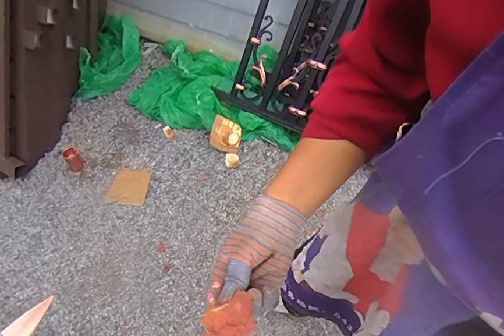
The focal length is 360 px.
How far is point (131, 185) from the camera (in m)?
1.39
